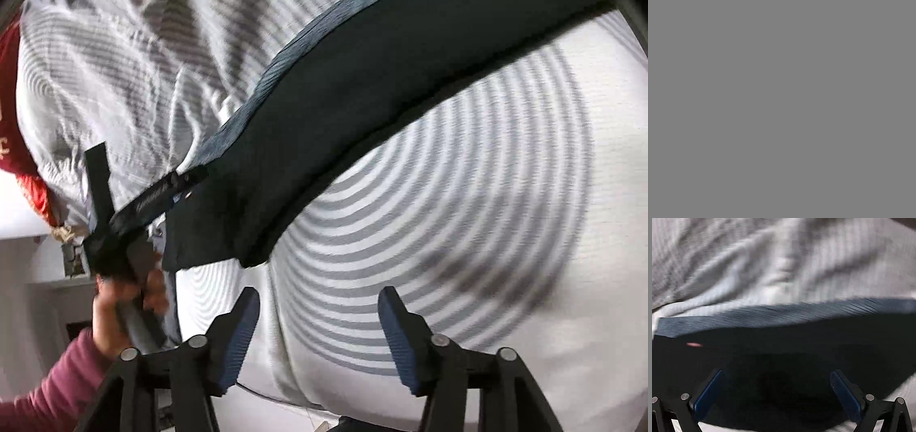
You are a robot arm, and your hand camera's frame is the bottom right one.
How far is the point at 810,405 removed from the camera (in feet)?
0.454

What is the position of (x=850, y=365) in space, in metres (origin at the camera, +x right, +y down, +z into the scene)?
(0.095, 0.055, 0.154)

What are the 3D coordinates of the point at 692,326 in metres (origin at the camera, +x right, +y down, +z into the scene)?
(-0.165, 0.000, 0.185)

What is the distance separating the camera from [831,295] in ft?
0.567

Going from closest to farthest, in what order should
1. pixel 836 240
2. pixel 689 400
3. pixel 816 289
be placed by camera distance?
pixel 689 400 < pixel 836 240 < pixel 816 289

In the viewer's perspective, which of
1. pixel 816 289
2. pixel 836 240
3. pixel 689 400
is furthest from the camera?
pixel 816 289

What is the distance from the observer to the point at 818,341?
0.170 m

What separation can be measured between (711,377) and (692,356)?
123 millimetres

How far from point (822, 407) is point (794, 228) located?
224 mm

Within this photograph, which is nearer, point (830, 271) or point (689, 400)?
point (689, 400)

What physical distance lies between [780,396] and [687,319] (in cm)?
20.8

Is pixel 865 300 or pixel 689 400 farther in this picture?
pixel 865 300

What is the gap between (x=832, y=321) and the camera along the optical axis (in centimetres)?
17.8

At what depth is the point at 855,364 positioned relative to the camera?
0.154 meters

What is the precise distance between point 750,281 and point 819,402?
0.610 feet

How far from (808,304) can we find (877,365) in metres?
0.144

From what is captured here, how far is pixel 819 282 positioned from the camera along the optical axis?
16.2 cm

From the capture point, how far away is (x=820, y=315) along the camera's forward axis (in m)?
0.181

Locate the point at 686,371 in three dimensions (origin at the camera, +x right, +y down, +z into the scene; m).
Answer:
(-0.164, 0.077, 0.156)

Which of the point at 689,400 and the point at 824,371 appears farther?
the point at 824,371

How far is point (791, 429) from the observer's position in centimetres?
12.5

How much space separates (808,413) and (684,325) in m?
0.255

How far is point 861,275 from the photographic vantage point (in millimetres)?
153
